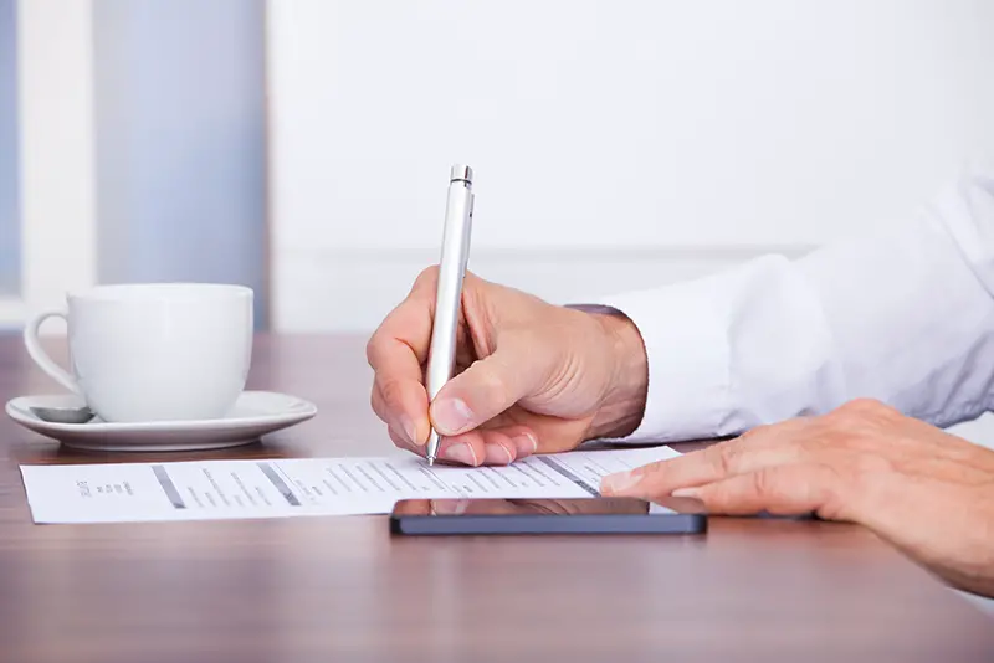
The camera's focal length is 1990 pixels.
What's the camera depth reading for the white paper document at (305, 487)?
Somewhere near 866 millimeters.

Is the point at (826, 430) or the point at (715, 358) the nearer one?
Pretty sure it's the point at (826, 430).

How far away does the silver pen at (449, 287) sit from the point where this was shot?
Estimated at 968 millimeters.

How far away does the white coffee cup at (153, 350) sit from the point where this was shot?
Roughly 978 millimeters from the viewpoint.

Camera-to-point at (205, 450) range?
Depth: 970 millimeters.

Camera-to-point at (543, 370) range?
That's 986 millimeters.

Give an estimate of the distance between the white paper document at (305, 487) and the silver pen at (449, 287).
The distance is about 149 millimeters.

